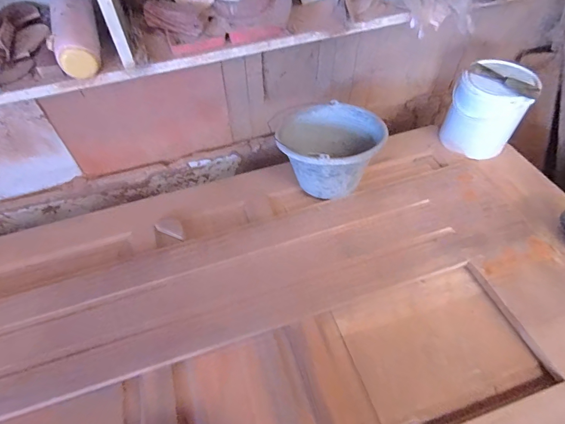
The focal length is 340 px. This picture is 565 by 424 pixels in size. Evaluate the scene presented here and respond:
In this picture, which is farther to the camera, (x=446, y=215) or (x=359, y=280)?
(x=446, y=215)

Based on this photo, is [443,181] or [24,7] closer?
[24,7]

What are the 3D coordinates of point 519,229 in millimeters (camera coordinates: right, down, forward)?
(543, 40, 796)

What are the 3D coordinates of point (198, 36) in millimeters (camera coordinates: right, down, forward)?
(-158, -328, 635)

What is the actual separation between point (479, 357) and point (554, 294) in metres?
0.21

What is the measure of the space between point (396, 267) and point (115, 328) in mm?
619

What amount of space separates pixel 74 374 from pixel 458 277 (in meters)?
0.82

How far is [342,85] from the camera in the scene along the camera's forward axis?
1.11m

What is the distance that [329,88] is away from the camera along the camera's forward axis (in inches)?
43.31

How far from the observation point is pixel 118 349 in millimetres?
667

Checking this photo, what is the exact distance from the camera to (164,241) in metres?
0.83

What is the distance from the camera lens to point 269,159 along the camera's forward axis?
1.16 metres

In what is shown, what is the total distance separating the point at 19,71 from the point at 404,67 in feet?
3.45

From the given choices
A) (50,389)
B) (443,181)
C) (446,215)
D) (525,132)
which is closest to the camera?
(50,389)

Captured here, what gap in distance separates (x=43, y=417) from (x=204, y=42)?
752mm

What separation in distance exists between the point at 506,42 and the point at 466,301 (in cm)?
97.5

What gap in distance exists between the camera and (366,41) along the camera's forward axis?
1.03 m

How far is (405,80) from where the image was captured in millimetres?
1184

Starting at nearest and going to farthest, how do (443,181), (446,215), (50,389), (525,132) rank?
1. (50,389)
2. (446,215)
3. (443,181)
4. (525,132)

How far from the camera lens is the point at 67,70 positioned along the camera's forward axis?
21.24 inches

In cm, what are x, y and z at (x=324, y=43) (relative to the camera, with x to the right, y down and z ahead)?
(11.8, -48.2, 98.5)

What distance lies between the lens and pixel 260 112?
1.06 meters

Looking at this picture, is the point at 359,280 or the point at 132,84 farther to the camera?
the point at 132,84
